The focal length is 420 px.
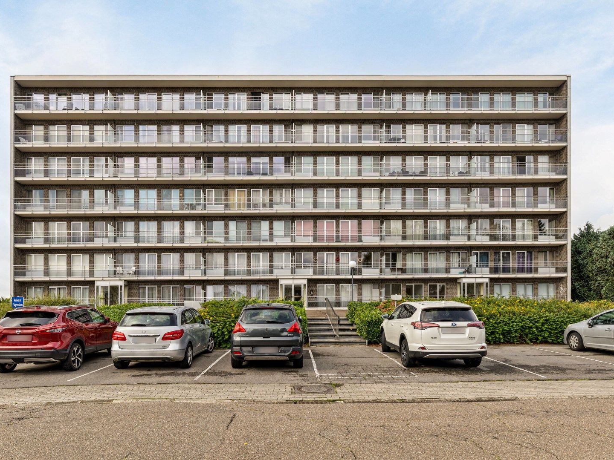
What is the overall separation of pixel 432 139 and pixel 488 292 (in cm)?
1306

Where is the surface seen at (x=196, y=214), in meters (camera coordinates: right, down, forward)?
(-8.75, -1.26, 33.15)

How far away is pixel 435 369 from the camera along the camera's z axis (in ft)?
36.1

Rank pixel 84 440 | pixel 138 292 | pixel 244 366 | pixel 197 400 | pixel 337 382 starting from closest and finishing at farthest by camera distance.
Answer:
1. pixel 84 440
2. pixel 197 400
3. pixel 337 382
4. pixel 244 366
5. pixel 138 292

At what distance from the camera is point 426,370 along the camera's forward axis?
10906 mm

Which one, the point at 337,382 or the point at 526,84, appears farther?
the point at 526,84

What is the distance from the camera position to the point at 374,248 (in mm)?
34007

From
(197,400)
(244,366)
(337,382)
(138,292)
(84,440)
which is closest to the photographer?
(84,440)

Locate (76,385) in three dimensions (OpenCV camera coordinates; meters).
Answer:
(-5.18, 3.50, 9.38)

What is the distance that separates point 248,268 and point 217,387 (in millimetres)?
24283

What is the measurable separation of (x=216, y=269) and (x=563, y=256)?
27822mm

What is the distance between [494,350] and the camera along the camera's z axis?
567 inches

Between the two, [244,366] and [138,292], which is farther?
[138,292]

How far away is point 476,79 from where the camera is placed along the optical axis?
33794 mm

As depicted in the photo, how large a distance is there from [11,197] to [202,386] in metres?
32.0

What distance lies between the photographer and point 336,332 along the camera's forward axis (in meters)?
16.8

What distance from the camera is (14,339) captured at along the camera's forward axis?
10365 mm

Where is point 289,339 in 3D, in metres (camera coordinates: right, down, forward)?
(-0.43, 2.73, 10.47)

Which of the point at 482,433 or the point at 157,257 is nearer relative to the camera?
the point at 482,433

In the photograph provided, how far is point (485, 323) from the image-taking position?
623 inches

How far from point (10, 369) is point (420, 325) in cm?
1103

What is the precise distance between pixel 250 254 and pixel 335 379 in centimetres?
2434

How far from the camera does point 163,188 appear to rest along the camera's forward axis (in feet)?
111
